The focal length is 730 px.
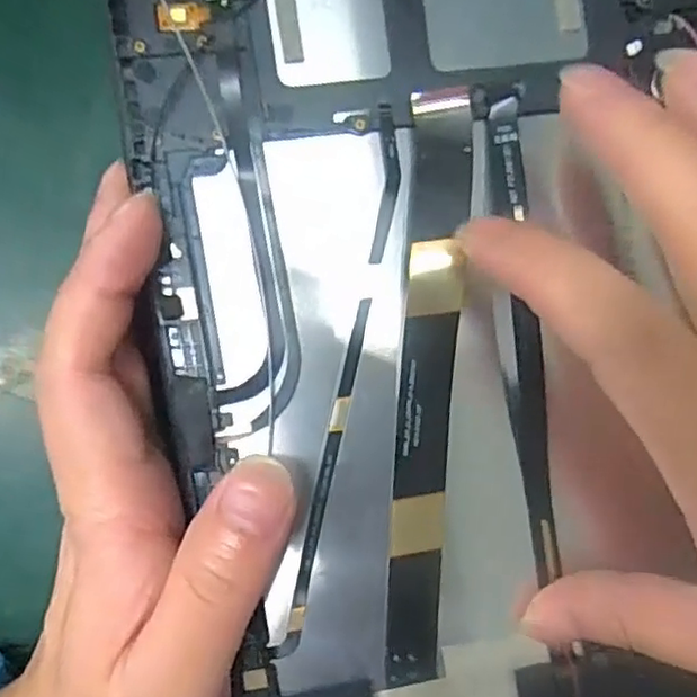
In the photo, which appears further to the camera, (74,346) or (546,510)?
(546,510)

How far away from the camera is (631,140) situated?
0.15 meters

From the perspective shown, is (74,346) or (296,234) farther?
(296,234)

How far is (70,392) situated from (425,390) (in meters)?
0.08

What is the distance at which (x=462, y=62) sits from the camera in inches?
7.63

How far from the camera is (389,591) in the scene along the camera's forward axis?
0.605 ft

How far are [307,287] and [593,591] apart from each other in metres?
0.10

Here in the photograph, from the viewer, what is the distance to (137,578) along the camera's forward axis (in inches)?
6.25

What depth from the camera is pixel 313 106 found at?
0.629ft

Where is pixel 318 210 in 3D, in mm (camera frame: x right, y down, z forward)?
(-7, -34, 190)

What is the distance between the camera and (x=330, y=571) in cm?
18.3

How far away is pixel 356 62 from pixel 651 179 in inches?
3.22

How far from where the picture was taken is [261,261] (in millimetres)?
188

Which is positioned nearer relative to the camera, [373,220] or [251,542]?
[251,542]

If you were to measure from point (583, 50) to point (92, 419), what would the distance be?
0.15 meters

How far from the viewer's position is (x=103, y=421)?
0.16 m

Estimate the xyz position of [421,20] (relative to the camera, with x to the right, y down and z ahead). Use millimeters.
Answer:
(19, -80, 194)

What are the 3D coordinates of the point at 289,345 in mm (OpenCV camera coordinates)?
(-14, 0, 187)

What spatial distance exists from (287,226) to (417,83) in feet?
0.16

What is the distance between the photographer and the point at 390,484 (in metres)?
0.19
